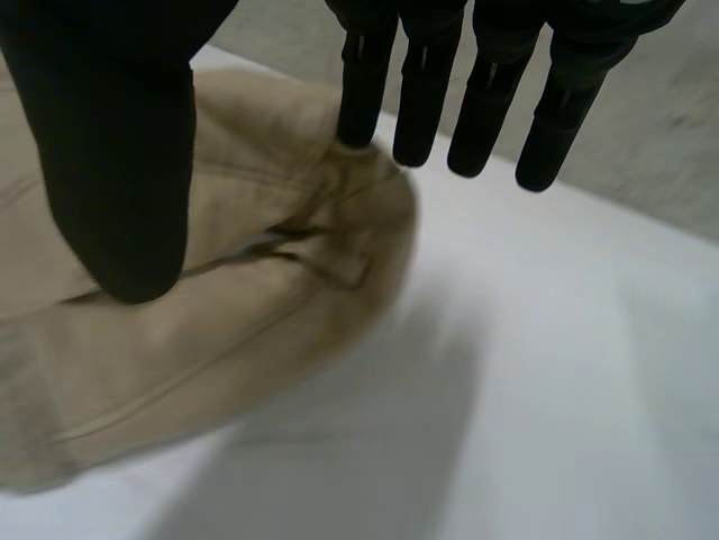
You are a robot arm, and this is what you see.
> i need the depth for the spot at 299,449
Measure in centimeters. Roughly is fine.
It's about 15 centimeters away.
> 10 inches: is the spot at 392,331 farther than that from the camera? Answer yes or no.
No
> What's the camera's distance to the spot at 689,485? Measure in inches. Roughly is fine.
7 inches.
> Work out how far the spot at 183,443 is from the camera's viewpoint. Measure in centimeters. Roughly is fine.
Maybe 15 centimeters.
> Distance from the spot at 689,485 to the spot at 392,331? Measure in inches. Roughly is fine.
6 inches or so.
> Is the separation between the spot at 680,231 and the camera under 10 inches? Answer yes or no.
No
